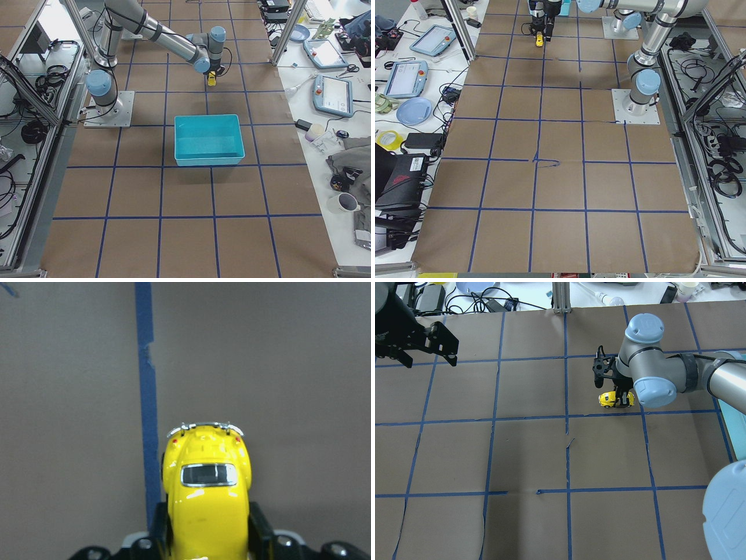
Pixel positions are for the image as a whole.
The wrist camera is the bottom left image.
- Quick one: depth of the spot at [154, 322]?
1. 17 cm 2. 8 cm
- 1. 17 cm
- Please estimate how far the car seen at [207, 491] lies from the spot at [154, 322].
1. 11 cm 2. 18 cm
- 1. 11 cm
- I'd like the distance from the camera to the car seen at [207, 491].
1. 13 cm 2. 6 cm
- 1. 13 cm
